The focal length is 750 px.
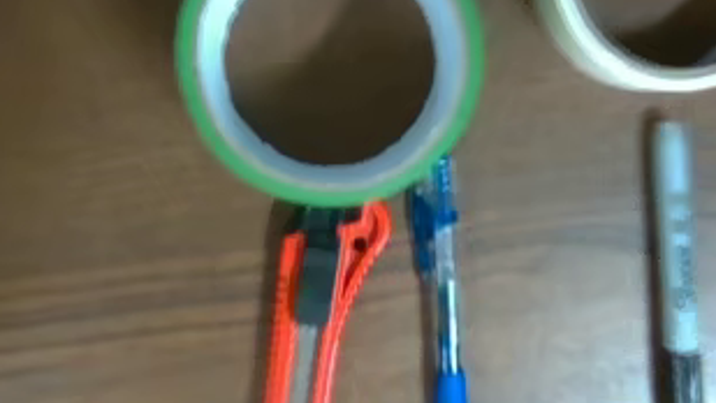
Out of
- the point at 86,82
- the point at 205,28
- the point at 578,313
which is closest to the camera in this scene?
the point at 205,28

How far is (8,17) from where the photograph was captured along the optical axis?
26.2 cm

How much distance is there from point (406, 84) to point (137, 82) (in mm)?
96

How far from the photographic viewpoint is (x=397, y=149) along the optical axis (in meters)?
0.232

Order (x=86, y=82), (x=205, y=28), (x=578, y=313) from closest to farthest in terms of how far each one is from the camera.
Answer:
(x=205, y=28) < (x=86, y=82) < (x=578, y=313)

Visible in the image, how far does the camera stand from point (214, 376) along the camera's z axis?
0.935ft

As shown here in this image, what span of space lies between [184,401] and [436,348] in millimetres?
98

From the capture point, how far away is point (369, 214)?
0.271 meters

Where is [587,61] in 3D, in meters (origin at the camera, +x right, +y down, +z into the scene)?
(0.080, -0.049, 0.260)

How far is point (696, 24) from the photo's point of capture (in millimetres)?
274

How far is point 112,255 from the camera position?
0.276 metres

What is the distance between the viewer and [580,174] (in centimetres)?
28.0

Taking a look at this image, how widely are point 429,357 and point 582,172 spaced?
9.1 centimetres

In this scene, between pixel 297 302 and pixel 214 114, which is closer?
pixel 214 114

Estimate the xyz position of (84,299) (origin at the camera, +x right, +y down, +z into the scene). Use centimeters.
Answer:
(-10.1, 3.6, 27.8)

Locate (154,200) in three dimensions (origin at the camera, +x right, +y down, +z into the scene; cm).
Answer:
(-7.4, 0.0, 27.4)

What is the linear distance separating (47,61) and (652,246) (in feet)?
0.764

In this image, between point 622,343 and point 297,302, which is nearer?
point 297,302

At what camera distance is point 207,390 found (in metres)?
0.286

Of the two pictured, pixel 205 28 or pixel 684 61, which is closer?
pixel 205 28

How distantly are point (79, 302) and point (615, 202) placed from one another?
203 mm

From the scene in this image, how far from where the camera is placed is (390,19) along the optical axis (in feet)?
0.881

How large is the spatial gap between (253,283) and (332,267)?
0.033 meters
